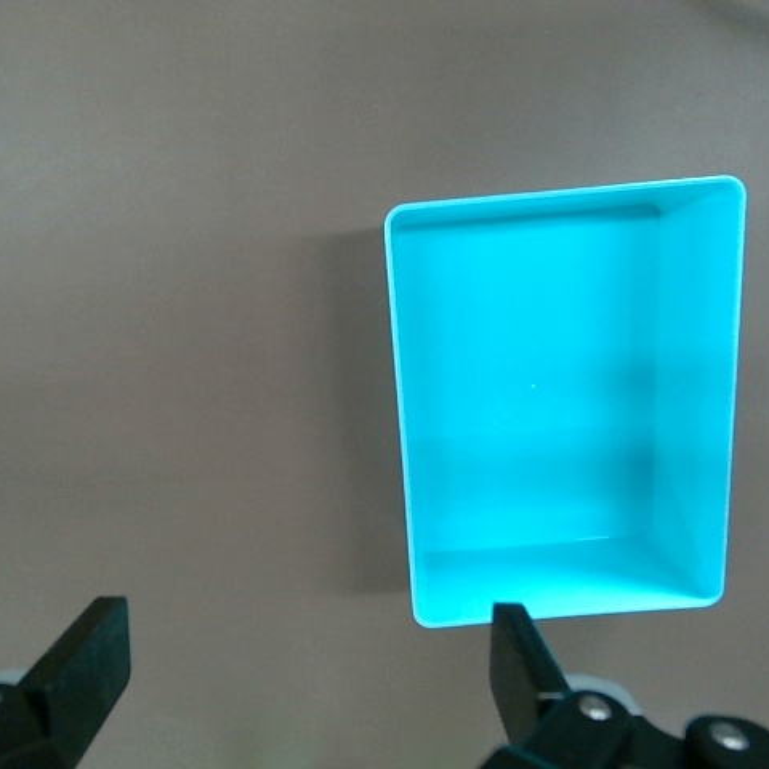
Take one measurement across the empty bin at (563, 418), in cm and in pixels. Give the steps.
Actual size: about 25.9 cm
Opposite edges: (399, 415), (736, 390)
Apparent size = sqrt((736 - 399)^2 + (415 - 390)^2) = 338 px
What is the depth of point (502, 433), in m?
0.55
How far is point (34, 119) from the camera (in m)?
0.49
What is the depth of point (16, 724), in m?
0.10
